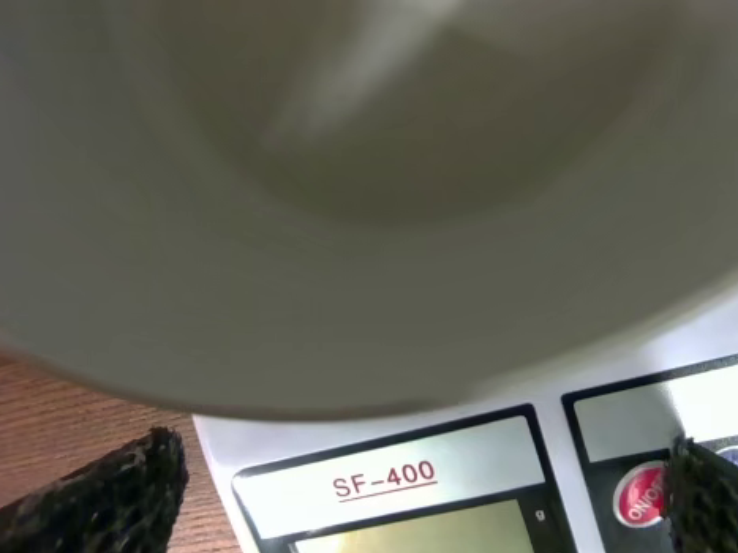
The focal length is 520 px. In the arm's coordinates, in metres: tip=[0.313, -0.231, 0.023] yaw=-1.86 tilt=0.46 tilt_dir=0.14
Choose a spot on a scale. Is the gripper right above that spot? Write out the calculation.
Scale: pixel (501, 481)
Going straight down, the gripper lands at: (437, 449)
Gap right in the picture ~ 0.012 m
Gap up in the picture ~ -0.006 m
Picture right, in the arm's axes = (cos(yaw), sin(yaw)) = (cos(-1.86), sin(-1.86)) = (-0.285, -0.958)
Picture up, in the arm's axes = (-sin(yaw), cos(yaw)) = (0.958, -0.285)
Move = gap right * picture right + gap up * picture up = 0.012 * (-0.285, -0.958) + (-0.006) * (0.958, -0.285) = (-0.009, -0.010) m
Target = tip + move = (0.313, -0.231) + (-0.009, -0.010) = (0.304, -0.241) m
Distance to move = sqrt((-0.009)**2 + (-0.010)**2) = 0.013 m
Lined up (within 0.02 m)? 0.013 < 0.02, so yes
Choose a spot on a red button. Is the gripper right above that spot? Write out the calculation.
Red button: pixel (639, 500)
Going straight down, the gripper lands at: (437, 449)
Gap right in the picture ~ 0.040 m
Gap up in the picture ~ -0.008 m
Picture right, in the arm's axes = (cos(yaw), sin(yaw)) = (cos(-1.86), sin(-1.86)) = (-0.285, -0.958)
Picture up, in the arm's axes = (-sin(yaw), cos(yaw)) = (0.958, -0.285)
Move = gap right * picture right + gap up * picture up = 0.040 * (-0.285, -0.958) + (-0.008) * (0.958, -0.285) = (-0.019, -0.036) m
Target = tip + move = (0.313, -0.231) + (-0.019, -0.036) = (0.294, -0.267) m
Distance to move = sqrt((-0.019)**2 + (-0.036)**2) = 0.041 m
Lined up (within 0.02 m)? 0.041 >= 0.02, so no
